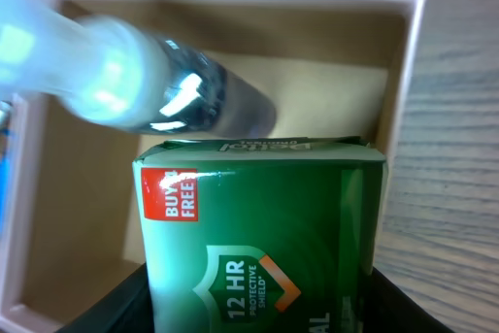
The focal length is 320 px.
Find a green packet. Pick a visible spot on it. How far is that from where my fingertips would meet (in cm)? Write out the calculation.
Where the fingertips would meet: pixel (254, 272), depth ~ 9.5 cm
Green packet: pixel (259, 207), depth ~ 6.3 cm
Ahead = object depth - fingertip depth = 6.3 - 9.5 = -3.2 cm
Right of the fingertips ~ 0.1 cm
Down from the fingertips ~ -2.5 cm
Straight-line distance = sqrt(ahead**2 + right**2 + down**2) = sqrt((-3.2)**2 + 0.1**2 + (-2.5)**2) = 4.1 cm
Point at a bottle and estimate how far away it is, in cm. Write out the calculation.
Location: (138, 83)
Edge pixels: (98, 123), (122, 21)
Span in the image = sqrt((122 - 98)**2 + (123 - 21)**2) = 105 px
Physical span ~ 4.0 cm
Depth = focal length * physical span / span in the image = 320 * 4.0 / 105 = 12.2 cm
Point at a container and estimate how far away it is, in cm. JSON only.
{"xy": [315, 41], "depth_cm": 17.5}
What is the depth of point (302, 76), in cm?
22.3
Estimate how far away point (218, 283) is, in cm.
6.7
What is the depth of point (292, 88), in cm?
22.5
